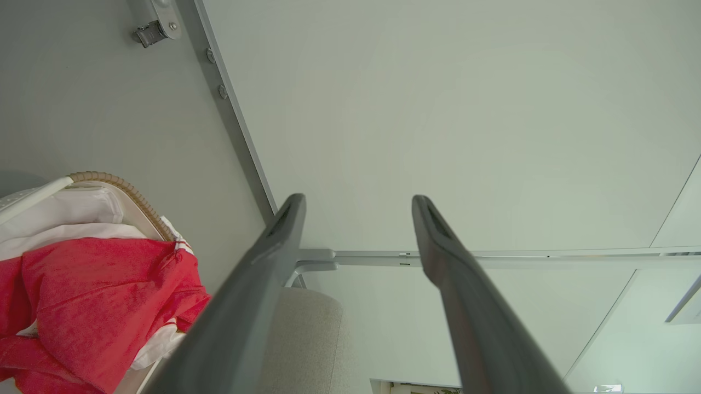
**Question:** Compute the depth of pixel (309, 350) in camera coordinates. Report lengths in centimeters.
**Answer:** 59.5 cm

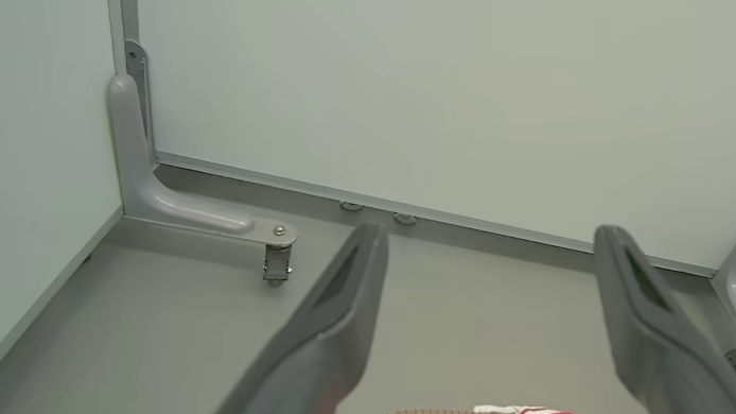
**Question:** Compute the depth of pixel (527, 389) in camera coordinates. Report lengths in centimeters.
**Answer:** 66.2 cm

